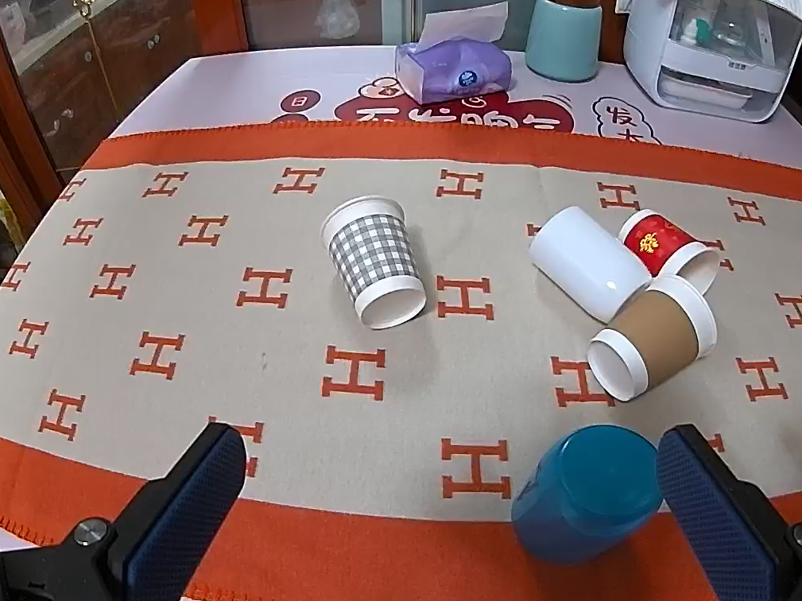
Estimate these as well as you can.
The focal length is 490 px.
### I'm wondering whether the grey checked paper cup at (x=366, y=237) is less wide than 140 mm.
yes

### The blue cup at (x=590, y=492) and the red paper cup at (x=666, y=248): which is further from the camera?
the red paper cup

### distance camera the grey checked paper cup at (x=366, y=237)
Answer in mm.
362 mm

